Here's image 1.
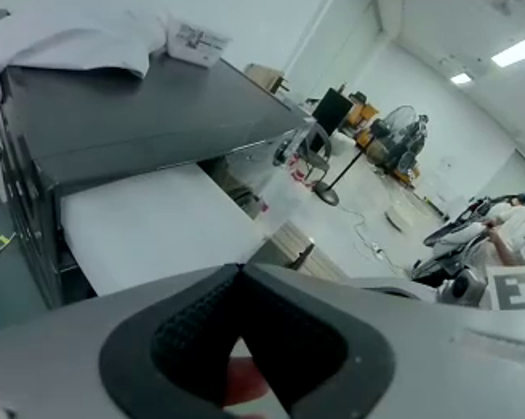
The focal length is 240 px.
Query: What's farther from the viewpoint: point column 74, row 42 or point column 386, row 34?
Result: point column 386, row 34
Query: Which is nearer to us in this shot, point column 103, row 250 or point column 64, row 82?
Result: point column 103, row 250
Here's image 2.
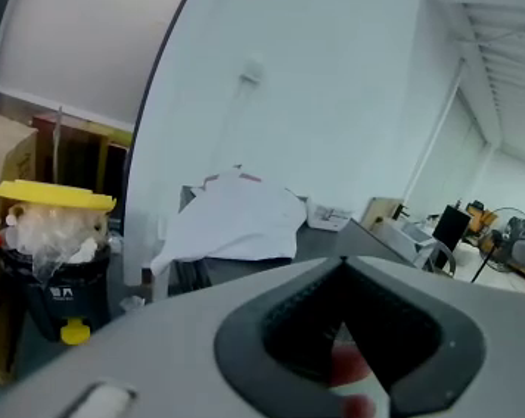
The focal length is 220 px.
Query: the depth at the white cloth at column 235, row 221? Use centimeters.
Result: 46.3 cm
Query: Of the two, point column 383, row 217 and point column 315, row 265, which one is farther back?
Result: point column 383, row 217
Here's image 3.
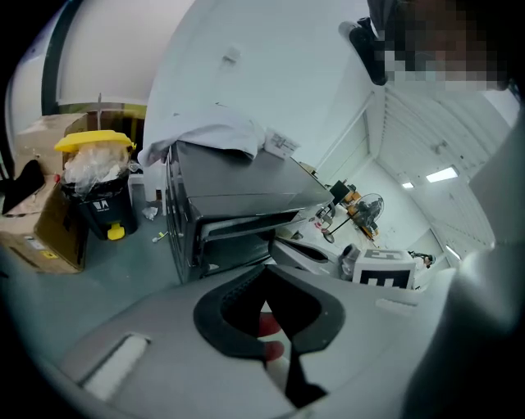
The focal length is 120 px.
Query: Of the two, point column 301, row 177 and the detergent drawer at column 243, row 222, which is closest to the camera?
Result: the detergent drawer at column 243, row 222
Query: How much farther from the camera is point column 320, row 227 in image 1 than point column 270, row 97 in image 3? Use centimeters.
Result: 173.2 cm
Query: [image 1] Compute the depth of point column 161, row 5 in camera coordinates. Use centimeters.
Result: 72.4 cm
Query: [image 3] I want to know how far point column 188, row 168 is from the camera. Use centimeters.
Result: 17.0 cm
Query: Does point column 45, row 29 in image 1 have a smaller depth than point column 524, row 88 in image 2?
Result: yes
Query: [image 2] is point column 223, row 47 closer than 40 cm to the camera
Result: no
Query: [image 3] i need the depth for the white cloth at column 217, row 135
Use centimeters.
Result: 23.7 cm
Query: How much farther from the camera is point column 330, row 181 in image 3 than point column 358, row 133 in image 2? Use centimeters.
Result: 224.4 cm
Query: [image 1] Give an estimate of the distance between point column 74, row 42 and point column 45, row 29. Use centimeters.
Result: 4.0 cm
